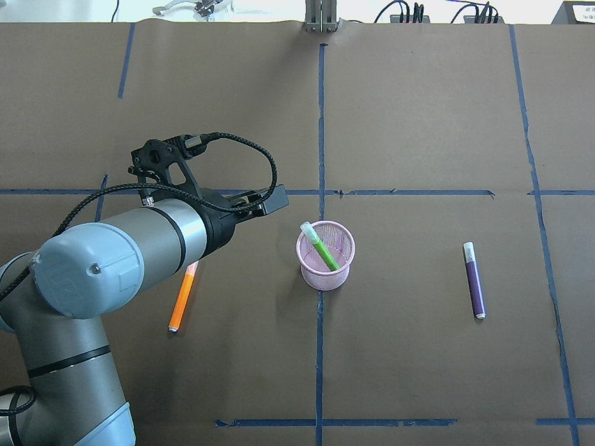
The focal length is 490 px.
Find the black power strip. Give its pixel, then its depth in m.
(404, 16), 1.133 m
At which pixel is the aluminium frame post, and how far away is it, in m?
(320, 15), 0.992 m
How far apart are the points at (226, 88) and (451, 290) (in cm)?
59.3
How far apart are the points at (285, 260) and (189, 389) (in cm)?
26.1
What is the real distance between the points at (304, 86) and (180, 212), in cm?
57.8
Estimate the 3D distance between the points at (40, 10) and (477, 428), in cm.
134.5
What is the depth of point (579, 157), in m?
0.931
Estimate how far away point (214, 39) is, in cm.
102.2
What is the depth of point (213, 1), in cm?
117.7
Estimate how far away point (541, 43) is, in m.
1.026
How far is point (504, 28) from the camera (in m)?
1.039
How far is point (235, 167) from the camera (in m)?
0.916
